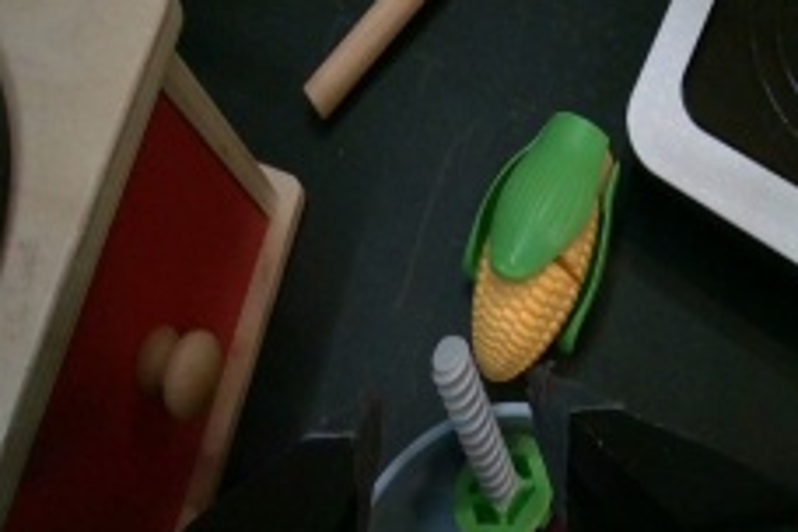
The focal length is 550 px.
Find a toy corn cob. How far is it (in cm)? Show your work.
Location: (537, 250)
Endpoints: (473, 227), (599, 269)
Size in pixels = sqrt((599 - 473)^2 + (269 - 227)^2) = 133 px
Actual size ≈ 5.3 cm
Depth = focal length * actual size / size in pixels = 550 * 5.3 / 133 = 21.9 cm
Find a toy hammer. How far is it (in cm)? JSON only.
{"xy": [369, 50], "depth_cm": 25.9}
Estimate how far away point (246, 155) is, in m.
0.217
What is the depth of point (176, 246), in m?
0.188
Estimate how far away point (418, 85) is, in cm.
26.4
